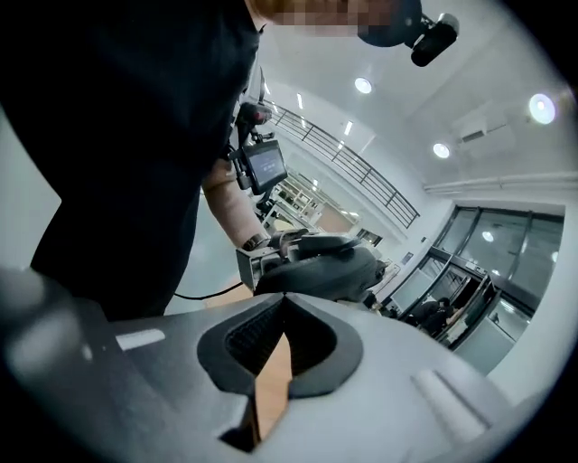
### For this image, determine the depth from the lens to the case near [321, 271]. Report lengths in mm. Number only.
122

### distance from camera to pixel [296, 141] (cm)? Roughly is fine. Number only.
376

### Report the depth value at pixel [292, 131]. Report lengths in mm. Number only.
3925

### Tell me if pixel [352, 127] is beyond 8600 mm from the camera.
nope

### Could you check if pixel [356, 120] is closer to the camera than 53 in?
nope

